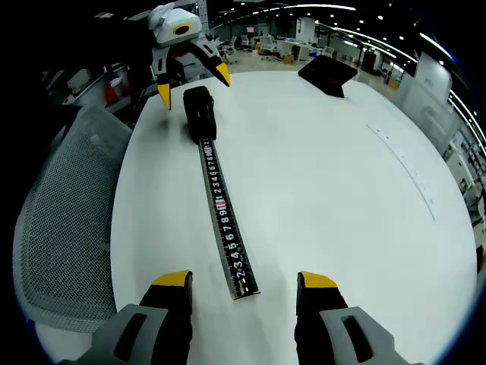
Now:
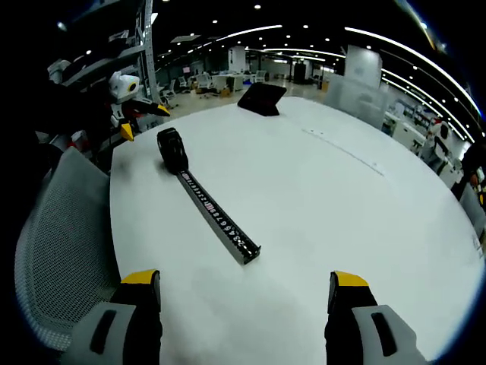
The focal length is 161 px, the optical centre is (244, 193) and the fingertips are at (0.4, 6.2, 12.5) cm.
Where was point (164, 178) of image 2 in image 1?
[184, 145]
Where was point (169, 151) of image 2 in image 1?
[193, 115]
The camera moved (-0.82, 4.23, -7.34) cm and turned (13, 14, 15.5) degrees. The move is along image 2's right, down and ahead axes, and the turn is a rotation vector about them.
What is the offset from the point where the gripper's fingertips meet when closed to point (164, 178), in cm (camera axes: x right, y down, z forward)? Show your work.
In image 1: (184, 145)
Lens distortion: too large to triangulate
Depth: about 30.4 cm
Right of the camera: about -16.6 cm
Down from the camera: about -3.2 cm
From the fingertips = (right, down, depth) - fingertips = (-16.6, -3.2, 30.4) - (0.4, 6.2, 12.5) = (-17.0, -9.4, 17.9) cm
If I closed now, would that point be between the fingertips? no
